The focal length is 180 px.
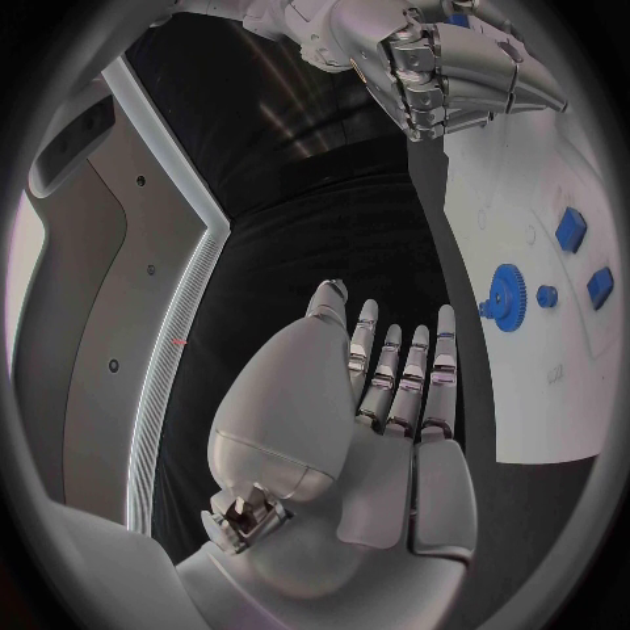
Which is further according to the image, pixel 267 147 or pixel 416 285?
pixel 267 147

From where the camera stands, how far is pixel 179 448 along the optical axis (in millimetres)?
891

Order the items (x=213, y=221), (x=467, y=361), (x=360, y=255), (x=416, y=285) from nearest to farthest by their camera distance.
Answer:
1. (x=467, y=361)
2. (x=416, y=285)
3. (x=360, y=255)
4. (x=213, y=221)

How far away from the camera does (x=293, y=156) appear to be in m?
1.071

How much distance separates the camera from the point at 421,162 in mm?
337

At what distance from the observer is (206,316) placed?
1.250m

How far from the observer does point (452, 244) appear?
10.07 inches

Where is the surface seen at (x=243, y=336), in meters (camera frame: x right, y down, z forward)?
(-0.428, 0.093, 0.991)

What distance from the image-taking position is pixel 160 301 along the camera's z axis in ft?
3.726

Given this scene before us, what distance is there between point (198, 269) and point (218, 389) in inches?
38.04

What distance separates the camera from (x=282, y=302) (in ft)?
3.135

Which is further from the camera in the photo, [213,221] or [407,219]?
[213,221]

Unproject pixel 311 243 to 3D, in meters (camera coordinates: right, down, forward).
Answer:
(-0.030, -0.349, 1.029)

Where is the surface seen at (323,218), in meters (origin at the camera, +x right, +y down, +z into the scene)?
(0.043, -0.502, 1.077)

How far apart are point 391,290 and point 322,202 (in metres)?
0.754

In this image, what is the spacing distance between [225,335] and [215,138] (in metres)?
1.181

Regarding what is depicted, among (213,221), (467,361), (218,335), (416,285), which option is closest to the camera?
(467,361)

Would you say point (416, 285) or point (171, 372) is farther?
point (171, 372)

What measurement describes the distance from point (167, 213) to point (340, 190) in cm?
136.4

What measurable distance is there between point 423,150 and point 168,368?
70.62 inches

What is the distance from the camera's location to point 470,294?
20.8 cm

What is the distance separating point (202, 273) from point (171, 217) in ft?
1.645

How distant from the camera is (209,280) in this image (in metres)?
1.456
